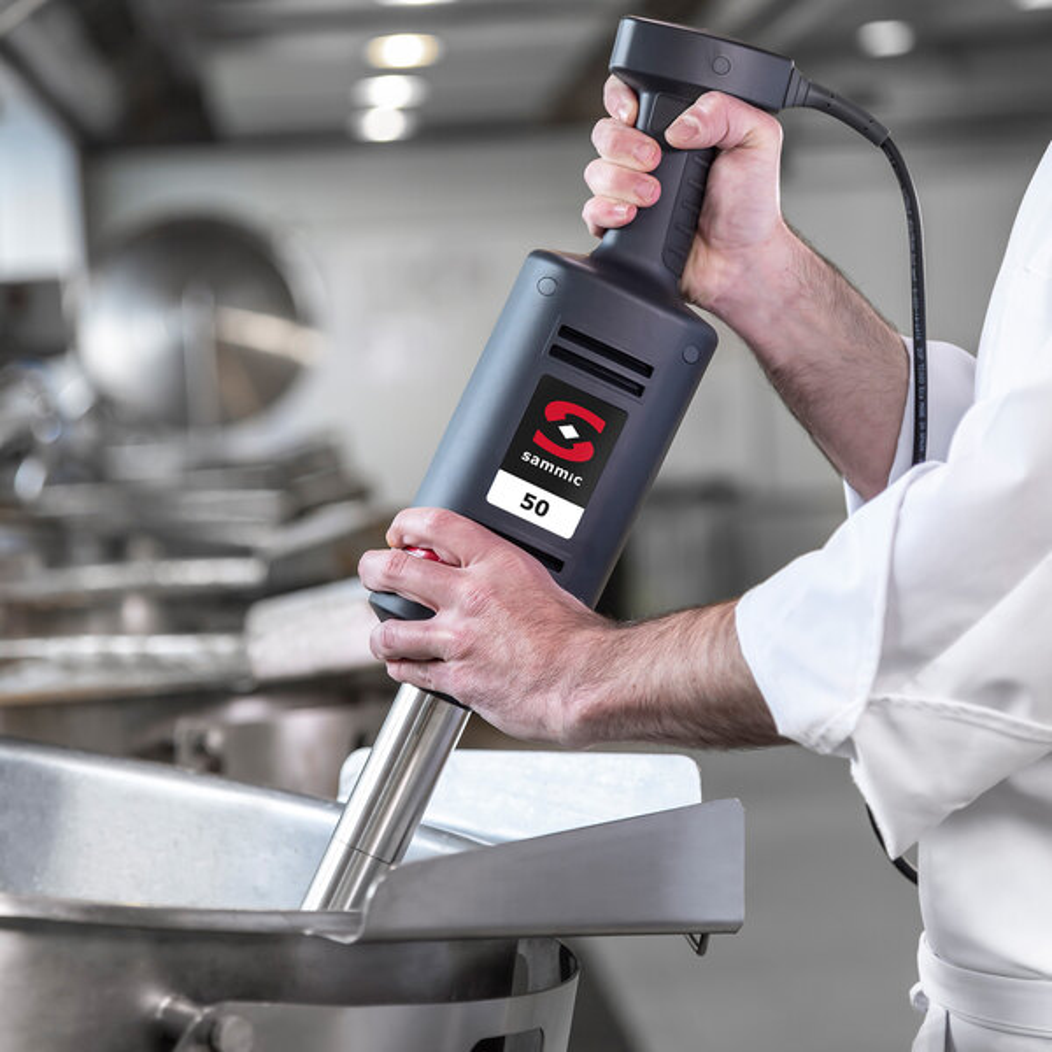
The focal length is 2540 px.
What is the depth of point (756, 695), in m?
1.210
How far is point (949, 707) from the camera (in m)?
1.161
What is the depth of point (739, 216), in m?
1.505
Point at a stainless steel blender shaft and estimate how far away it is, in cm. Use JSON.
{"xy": [388, 798], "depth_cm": 131.0}
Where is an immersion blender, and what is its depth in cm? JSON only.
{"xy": [570, 411], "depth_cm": 135.2}
